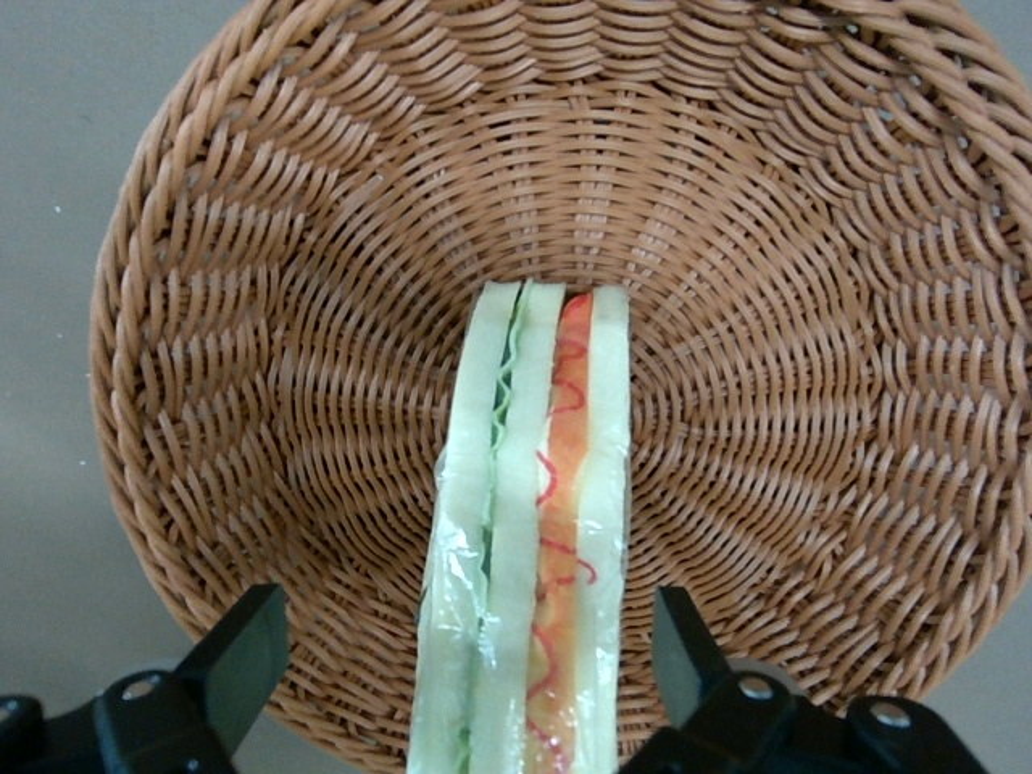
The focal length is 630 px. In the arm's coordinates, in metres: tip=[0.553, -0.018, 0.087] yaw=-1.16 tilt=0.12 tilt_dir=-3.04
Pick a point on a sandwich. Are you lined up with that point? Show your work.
Sandwich: pixel (532, 565)
Going straight down, the gripper lands at: (473, 595)
Offset right in the picture ≈ 0.016 m
Offset up in the picture ≈ 0.011 m
Picture right, in the arm's axes = (cos(yaw), sin(yaw)) = (cos(-1.16), sin(-1.16)) = (0.399, -0.917)
Picture up, in the arm's axes = (-sin(yaw), cos(yaw)) = (0.917, 0.399)
Move = offset right × picture right + offset up × picture up = 0.016 × (0.399, -0.917) + 0.011 × (0.917, 0.399) = (0.016, -0.010) m
New position = tip + move = (0.553, -0.018) + (0.016, -0.010) = (0.569, -0.028) m
Distance to move = √(0.016² + (-0.010)²) = 0.019 m
Lined up (within 0.02 m)? 0.019 < 0.02, so yes
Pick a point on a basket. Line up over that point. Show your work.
Basket: pixel (291, 323)
Going straight down, the gripper lands at: (473, 595)
Offset right in the picture ≈ -0.071 m
Offset up in the picture ≈ 0.059 m
Picture right, in the arm's axes = (cos(yaw), sin(yaw)) = (cos(-1.16), sin(-1.16)) = (0.399, -0.917)
Picture up, in the arm's axes = (-sin(yaw), cos(yaw)) = (0.917, 0.399)
Move = offset right × picture right + offset up × picture up = -0.071 × (0.399, -0.917) + 0.059 × (0.917, 0.399) = (0.026, 0.089) m
New position = tip + move = (0.553, -0.018) + (0.026, 0.089) = (0.579, 0.071) m
Distance to move = √(0.026² + 0.089²) = 0.093 m
Lined up before the move (within 0.02 m)? 0.093 ≥ 0.02, so no
